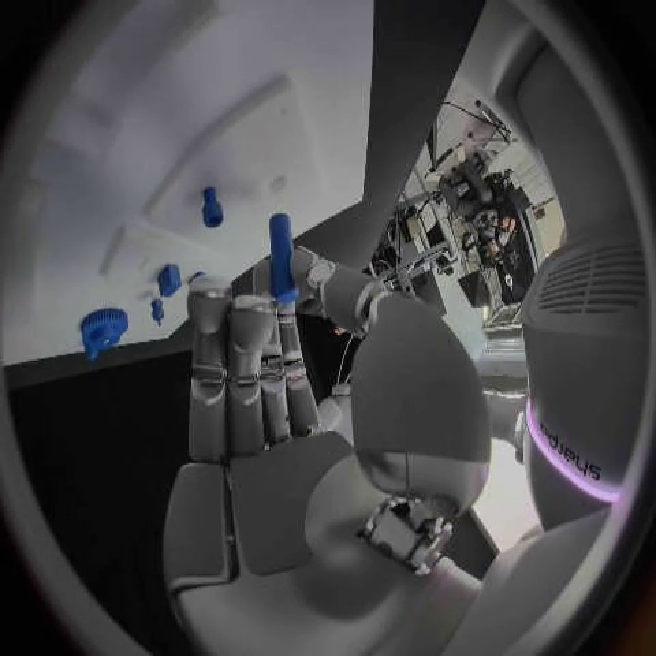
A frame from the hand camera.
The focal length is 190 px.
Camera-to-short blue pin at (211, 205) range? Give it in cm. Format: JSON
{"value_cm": 9.4}
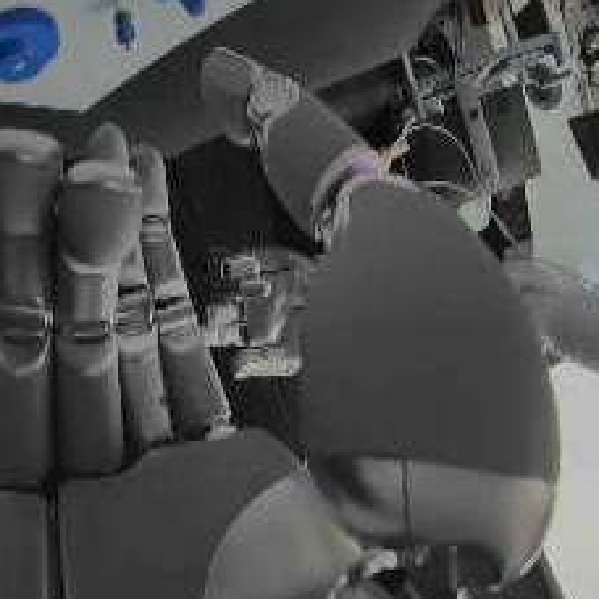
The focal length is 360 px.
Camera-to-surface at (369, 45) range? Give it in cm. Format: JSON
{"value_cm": 51.9}
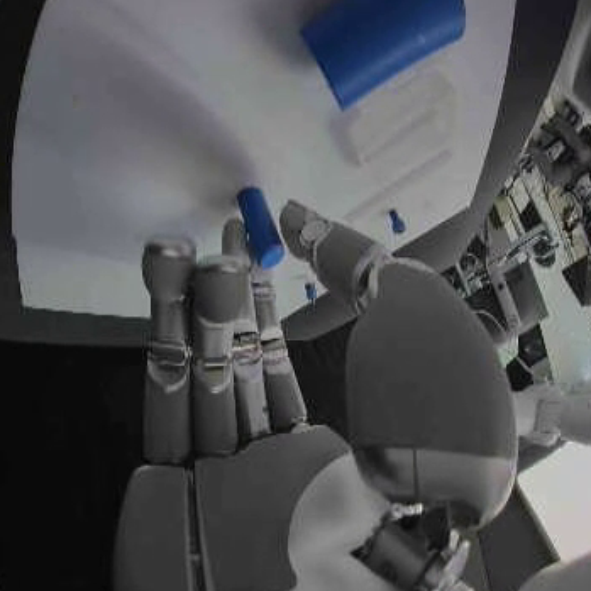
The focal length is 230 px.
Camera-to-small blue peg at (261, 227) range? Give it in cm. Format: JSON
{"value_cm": 11.9}
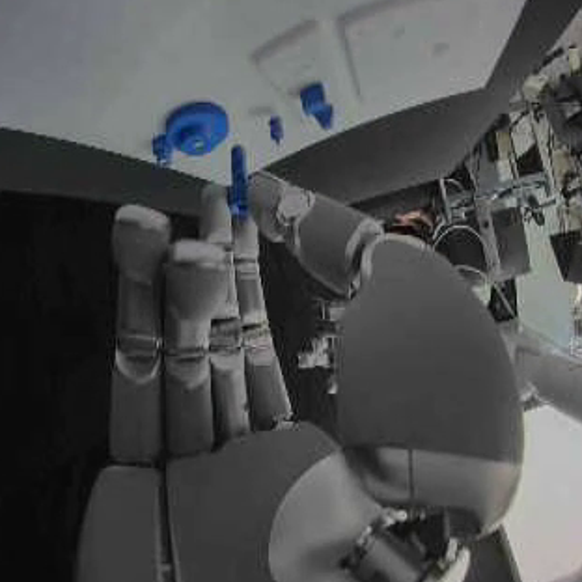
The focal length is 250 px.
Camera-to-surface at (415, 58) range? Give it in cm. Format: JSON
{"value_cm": 17.2}
